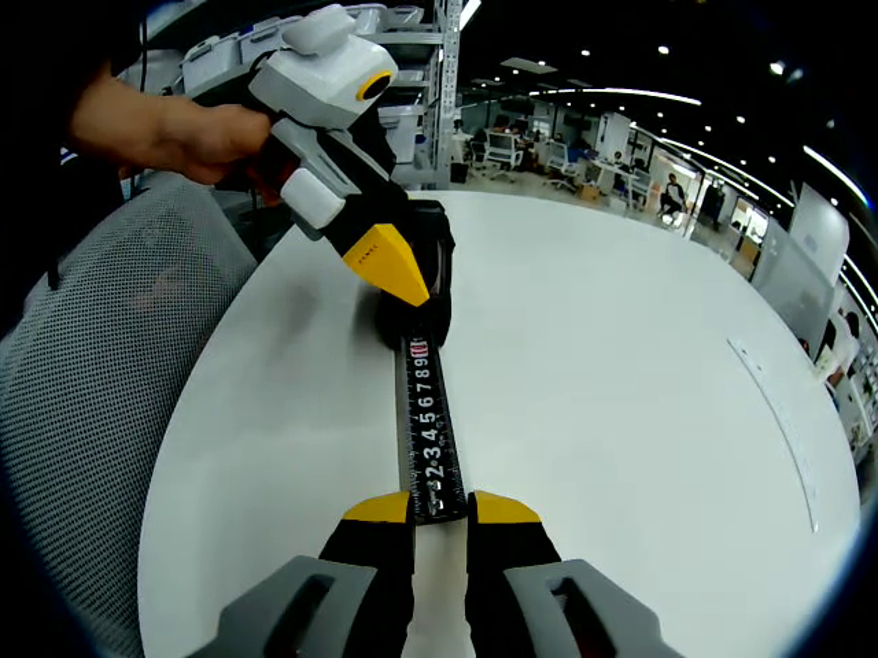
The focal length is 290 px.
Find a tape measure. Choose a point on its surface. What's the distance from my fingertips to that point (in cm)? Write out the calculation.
Where the fingertips would meet: at (451, 481), depth ≈ 12.5 cm
Tape measure: at (434, 466), depth ≈ 12.3 cm
Ahead = object depth - fingertip depth = 12.3 - 12.5 = -0.2 cm
Right of the fingertips ≈ -0.8 cm
Down from the fingertips ≈ -0.9 cm
Distance = sqrt(ahead^2 + right^2 + down^2) = sqrt((-0.2)^2 + (-0.8)^2 + (-0.9)^2) = 1.2 cm
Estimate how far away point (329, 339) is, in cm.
19.7
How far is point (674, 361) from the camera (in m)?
0.20
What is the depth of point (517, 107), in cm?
376.5
